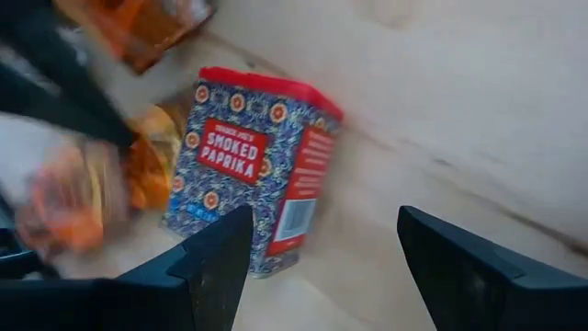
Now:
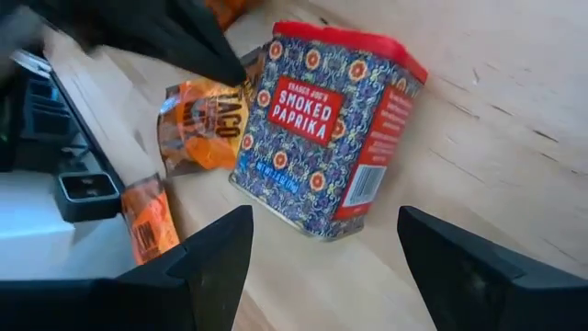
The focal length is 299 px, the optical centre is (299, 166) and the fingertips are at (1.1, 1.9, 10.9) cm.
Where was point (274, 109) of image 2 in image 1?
[203, 150]
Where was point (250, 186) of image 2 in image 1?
[181, 229]
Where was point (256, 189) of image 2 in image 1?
[187, 232]
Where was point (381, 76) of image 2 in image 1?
[299, 118]
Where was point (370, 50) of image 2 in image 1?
[288, 94]
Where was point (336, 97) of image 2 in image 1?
[261, 138]
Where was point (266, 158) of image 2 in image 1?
[197, 200]
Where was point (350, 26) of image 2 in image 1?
[271, 68]
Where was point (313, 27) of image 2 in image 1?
[236, 72]
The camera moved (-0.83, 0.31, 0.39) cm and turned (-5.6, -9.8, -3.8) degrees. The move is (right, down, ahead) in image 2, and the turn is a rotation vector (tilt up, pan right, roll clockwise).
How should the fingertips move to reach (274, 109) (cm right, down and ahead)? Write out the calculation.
In image 1: (203, 150)
Lens distortion: small
Corrected for the turn = (203, 150) rotated by (5.6, 9.8, 3.8) degrees = (258, 117)
Parallax in x = 258 - 274 = -16 px
Pixels from centre = 258 - 299 = -41 px
Depth = (focal length * move right - pixels from centre * move ahead) / parallax = (299 * (-0.83) - (-41) * 0.39) / (-16) = (-248.17 - (-15.99)) / (-16) = -232.18 / (-16) = 14.5 cm
Right of the camera = (x - centre x) * depth / focal length = (274 - 299) * 14.5 / 299 = -1.2 cm
Down from the camera = (y - centre y) * depth / focal length = (109 - 166) * 14.5 / 299 = -2.8 cm
From the fingertips = (right, down, depth) - fingertips = (-1.2, -2.8, 14.5) - (1.1, 1.9, 10.9) = (-2.3, -4.7, 3.6) cm
Would the fingertips close on that exact spot? no
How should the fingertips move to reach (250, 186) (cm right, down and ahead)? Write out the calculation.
In image 1: (181, 229)
Lens distortion: small
Corrected for the turn = (181, 229) rotated by (5.6, 9.8, 3.8) degrees = (235, 191)
Parallax in x = 235 - 250 = -15 px
Pixels from centre = 235 - 299 = -64 px
Depth = (focal length * move right - pixels from centre * move ahead) / parallax = (299 * (-0.83) - (-64) * 0.39) / (-15) = (-248.17 - (-24.96)) / (-15) = -223.21 / (-15) = 14.9 cm
Right of the camera = (x - centre x) * depth / focal length = (250 - 299) * 14.9 / 299 = -2.4 cm
Down from the camera = (y - centre y) * depth / focal length = (186 - 166) * 14.9 / 299 = 1.0 cm
From the fingertips = (right, down, depth) - fingertips = (-2.4, 1.0, 14.9) - (1.1, 1.9, 10.9) = (-3.5, -0.9, 4.0) cm
Would the fingertips close on that exact spot? no
